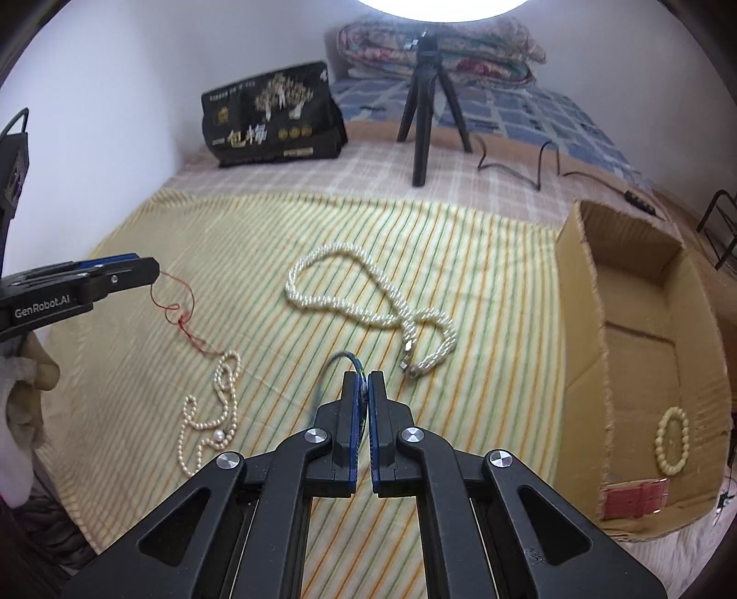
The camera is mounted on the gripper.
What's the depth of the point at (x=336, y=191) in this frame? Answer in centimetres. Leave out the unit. 31.3
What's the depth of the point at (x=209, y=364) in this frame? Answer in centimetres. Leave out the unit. 20.2
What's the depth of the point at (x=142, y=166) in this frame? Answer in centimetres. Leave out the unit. 36.5
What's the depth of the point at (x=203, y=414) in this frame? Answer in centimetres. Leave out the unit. 17.9
